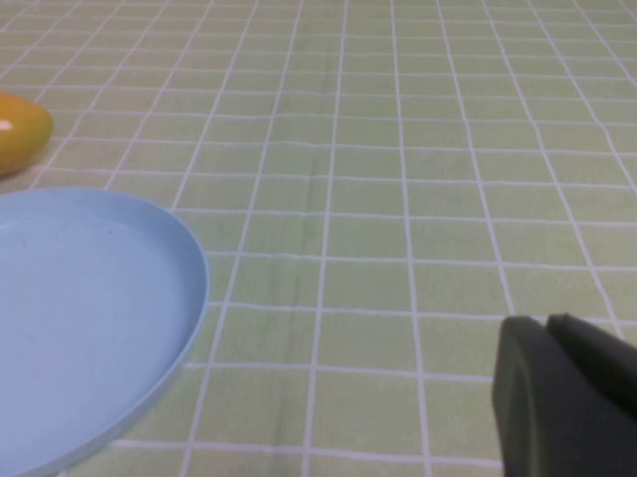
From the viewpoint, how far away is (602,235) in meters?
0.365

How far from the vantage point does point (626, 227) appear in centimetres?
37.1

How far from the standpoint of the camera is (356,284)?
0.330 metres

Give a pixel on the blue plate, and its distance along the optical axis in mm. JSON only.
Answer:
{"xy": [150, 329], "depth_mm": 302}

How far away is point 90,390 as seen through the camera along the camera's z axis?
0.901ft

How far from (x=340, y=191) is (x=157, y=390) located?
192mm

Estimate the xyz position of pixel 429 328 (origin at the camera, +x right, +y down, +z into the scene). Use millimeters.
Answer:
(57, 39, 305)

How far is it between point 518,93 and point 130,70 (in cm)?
34.0

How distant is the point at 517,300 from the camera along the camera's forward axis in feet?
1.054

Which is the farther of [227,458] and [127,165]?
[127,165]

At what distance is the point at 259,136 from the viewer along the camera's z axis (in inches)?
17.95

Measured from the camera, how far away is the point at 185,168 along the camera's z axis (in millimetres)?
421

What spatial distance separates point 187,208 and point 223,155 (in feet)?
0.217

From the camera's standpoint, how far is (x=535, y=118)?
47.8 centimetres

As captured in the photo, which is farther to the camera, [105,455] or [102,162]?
[102,162]

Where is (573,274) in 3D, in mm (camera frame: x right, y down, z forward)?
(143, 13, 337)

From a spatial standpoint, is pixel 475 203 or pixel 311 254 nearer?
pixel 311 254

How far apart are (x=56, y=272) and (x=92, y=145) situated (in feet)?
0.474
